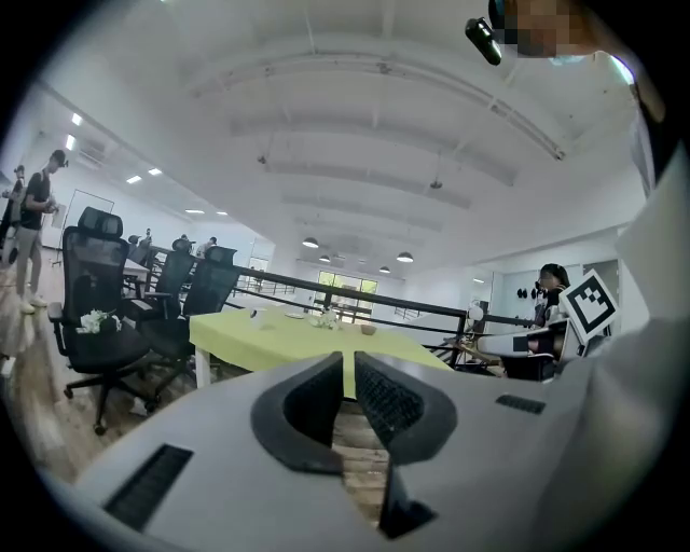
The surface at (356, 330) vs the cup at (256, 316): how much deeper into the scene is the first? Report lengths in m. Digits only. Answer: 0.43
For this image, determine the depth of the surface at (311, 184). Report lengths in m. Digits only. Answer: 4.15
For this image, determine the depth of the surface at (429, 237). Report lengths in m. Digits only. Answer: 5.30
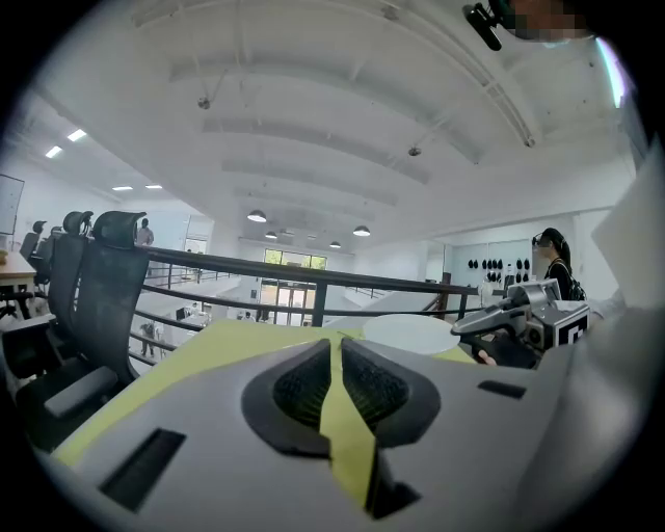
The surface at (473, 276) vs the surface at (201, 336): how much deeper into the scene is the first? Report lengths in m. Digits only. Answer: 3.35
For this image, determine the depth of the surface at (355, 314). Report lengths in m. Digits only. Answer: 0.92
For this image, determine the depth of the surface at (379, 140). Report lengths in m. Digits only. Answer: 2.64
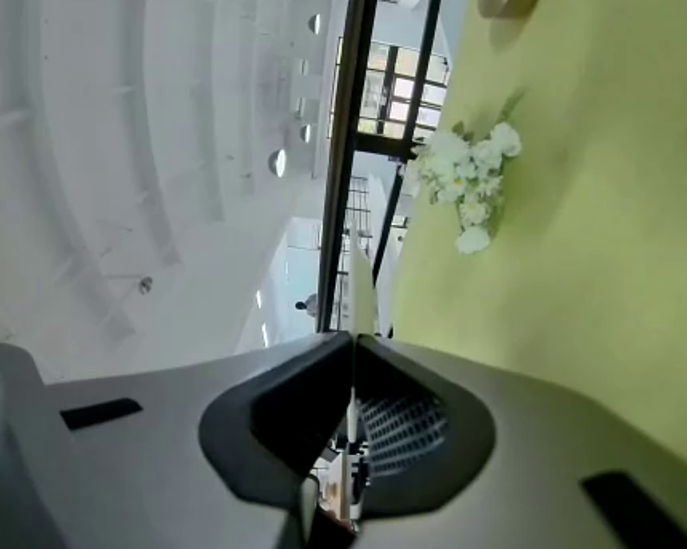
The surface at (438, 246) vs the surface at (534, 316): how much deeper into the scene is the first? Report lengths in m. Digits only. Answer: 0.26
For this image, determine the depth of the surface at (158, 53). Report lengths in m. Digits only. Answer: 1.86
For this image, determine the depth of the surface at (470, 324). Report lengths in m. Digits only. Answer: 0.34
